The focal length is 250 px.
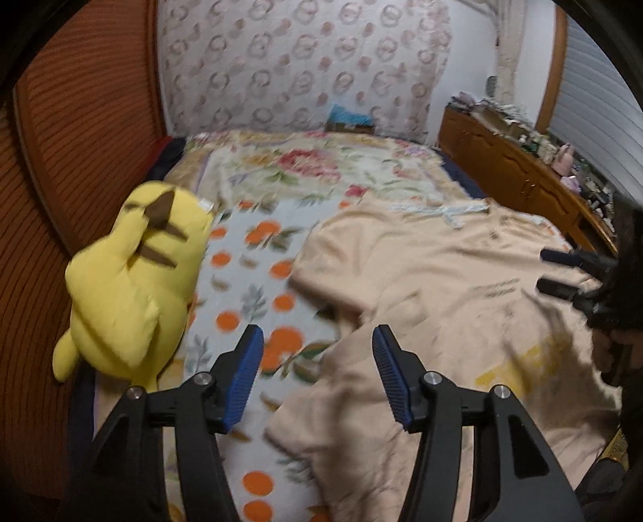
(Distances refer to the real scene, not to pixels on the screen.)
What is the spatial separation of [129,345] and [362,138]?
4.437 feet

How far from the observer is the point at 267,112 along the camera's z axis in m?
1.610

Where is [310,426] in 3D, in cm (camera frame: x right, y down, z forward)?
(-0.6, 10.1, 13.4)

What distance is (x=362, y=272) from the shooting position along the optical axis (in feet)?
0.742

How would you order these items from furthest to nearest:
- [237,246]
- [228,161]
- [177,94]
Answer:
[177,94], [228,161], [237,246]

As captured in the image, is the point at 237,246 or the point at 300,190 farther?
the point at 300,190

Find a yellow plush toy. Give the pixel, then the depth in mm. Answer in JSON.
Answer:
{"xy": [133, 281], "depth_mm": 294}

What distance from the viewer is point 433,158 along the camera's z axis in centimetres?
118.7

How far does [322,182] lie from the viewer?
865mm

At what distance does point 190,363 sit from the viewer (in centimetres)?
16.2

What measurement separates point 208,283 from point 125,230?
225mm

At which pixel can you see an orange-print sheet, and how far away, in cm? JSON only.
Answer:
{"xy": [249, 281], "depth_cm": 21.9}

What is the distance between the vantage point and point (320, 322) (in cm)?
19.9

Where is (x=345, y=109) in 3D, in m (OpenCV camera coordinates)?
(0.207, -1.251, 1.666)

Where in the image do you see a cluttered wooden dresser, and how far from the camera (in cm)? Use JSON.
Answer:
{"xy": [523, 177], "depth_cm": 107.2}

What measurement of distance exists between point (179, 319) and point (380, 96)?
6.646 ft

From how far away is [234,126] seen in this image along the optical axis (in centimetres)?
164.2

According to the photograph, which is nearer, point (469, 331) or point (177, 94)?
point (469, 331)

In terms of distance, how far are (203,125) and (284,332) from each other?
202.5 centimetres

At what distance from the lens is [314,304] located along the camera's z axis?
0.209m
